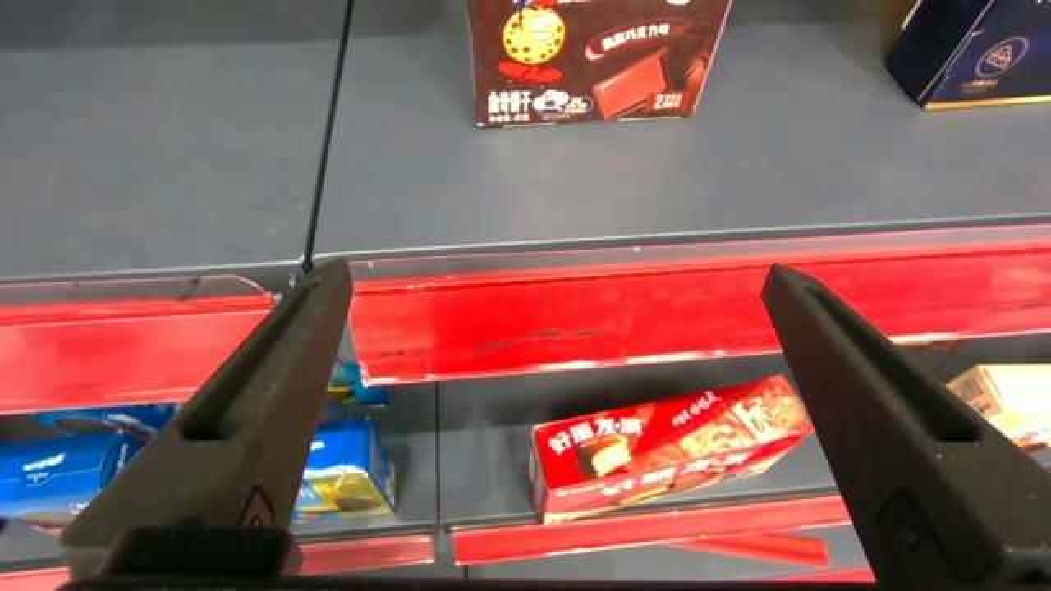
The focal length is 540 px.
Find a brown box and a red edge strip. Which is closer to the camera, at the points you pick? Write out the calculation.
Brown box: pixel (582, 59), depth ≈ 19.2 cm
Red edge strip: pixel (486, 544), depth ≈ 50.6 cm
Depths: 19.2 < 50.6
Closer to the camera: brown box
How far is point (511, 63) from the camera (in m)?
0.191
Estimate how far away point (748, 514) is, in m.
0.520
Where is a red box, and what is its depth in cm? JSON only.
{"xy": [618, 457], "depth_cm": 44.1}
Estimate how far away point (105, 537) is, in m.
0.060
